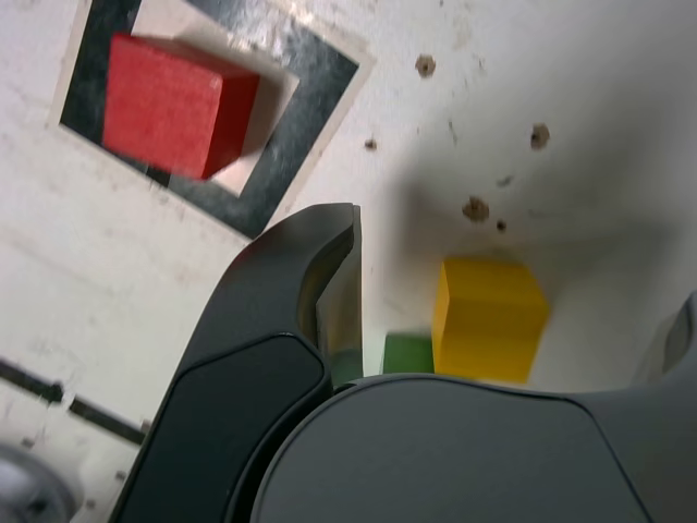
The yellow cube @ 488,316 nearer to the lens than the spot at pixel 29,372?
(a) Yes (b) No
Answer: a
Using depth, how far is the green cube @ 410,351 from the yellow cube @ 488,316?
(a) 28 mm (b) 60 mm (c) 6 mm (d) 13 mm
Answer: b
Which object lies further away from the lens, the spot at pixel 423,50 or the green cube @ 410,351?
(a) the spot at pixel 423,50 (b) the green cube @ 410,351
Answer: b
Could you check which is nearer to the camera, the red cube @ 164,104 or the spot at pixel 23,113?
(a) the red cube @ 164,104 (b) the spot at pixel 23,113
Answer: a
